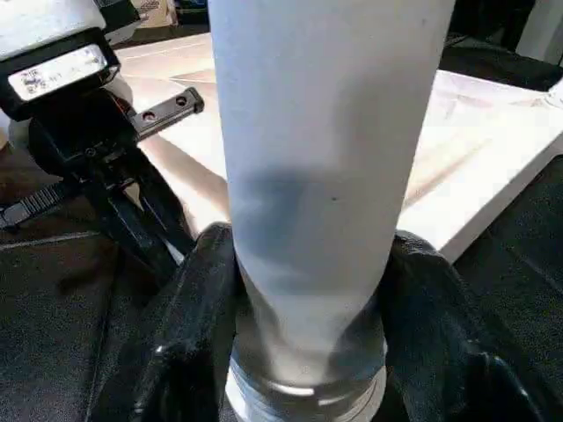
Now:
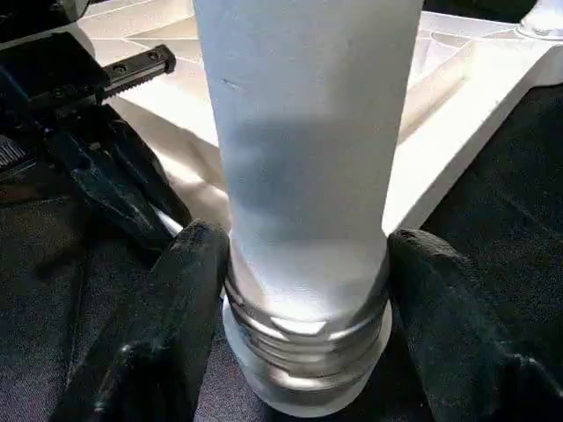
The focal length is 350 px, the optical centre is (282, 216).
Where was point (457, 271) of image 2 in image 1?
on the gripper
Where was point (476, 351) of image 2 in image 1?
on the gripper
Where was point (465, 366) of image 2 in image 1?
on the gripper
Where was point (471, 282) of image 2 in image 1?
on the gripper
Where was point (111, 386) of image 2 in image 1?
on the gripper
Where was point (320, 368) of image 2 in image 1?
out of view
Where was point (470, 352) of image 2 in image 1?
on the gripper
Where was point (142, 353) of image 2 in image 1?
on the gripper
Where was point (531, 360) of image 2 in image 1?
on the gripper
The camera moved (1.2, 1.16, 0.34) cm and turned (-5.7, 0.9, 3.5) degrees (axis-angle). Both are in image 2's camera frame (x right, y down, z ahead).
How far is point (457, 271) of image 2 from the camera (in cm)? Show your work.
Same point in image 1: it moves with the camera, so can't triangulate
Depth by eye: about 6.5 cm
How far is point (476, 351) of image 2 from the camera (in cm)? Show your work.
Same point in image 1: it moves with the camera, so can't triangulate
Depth by eye: about 5.6 cm
